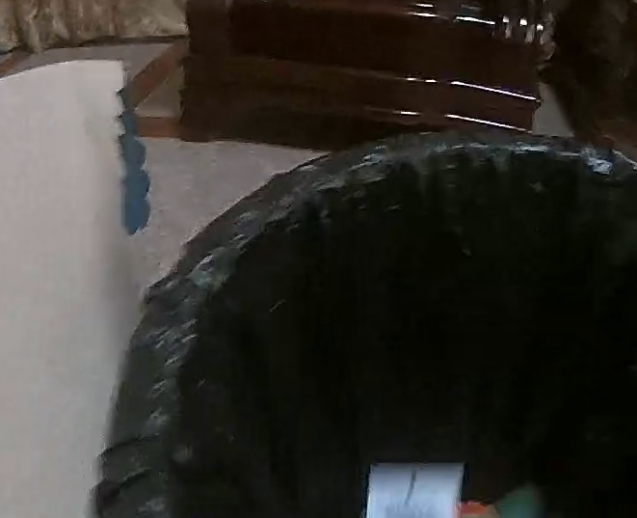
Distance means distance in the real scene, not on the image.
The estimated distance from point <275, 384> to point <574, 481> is 23.9 cm.
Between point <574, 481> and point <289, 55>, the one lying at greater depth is point <289, 55>.
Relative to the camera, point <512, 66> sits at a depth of 115.5 cm.
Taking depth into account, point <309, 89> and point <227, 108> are 20.8 cm apart.
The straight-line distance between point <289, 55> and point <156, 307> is 113.2 cm.
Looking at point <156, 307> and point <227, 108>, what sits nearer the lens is point <156, 307>.
